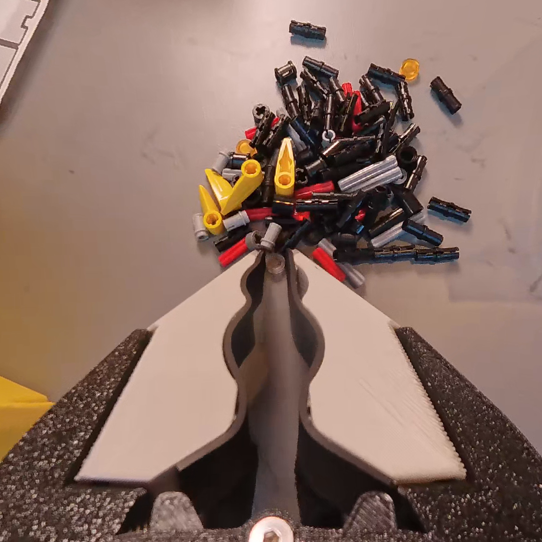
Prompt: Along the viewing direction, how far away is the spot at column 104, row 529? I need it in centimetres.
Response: around 5.5 cm

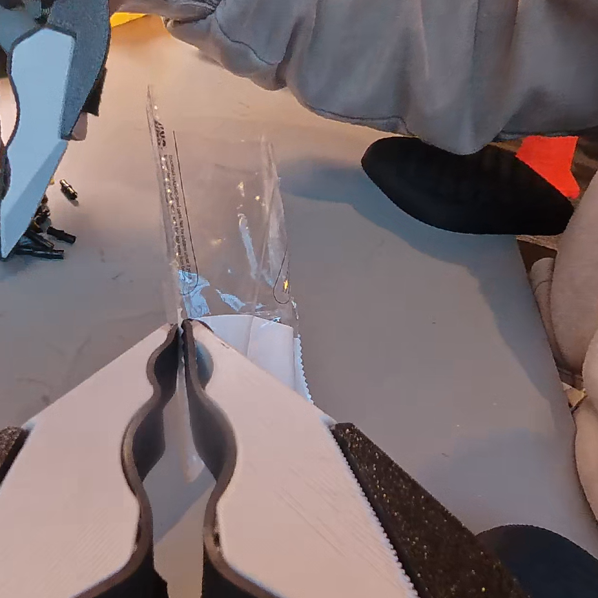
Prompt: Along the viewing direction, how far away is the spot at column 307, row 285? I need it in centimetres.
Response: around 33.6 cm

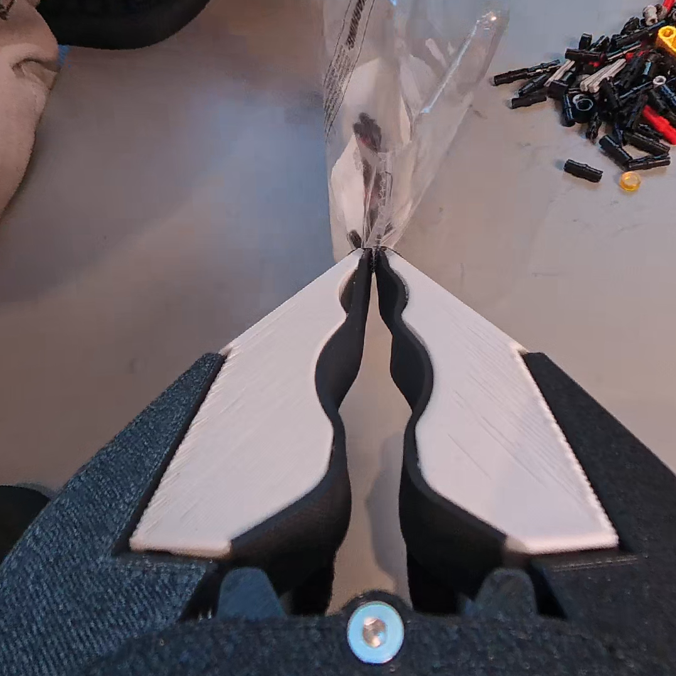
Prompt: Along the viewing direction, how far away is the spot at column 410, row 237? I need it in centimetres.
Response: around 22.3 cm

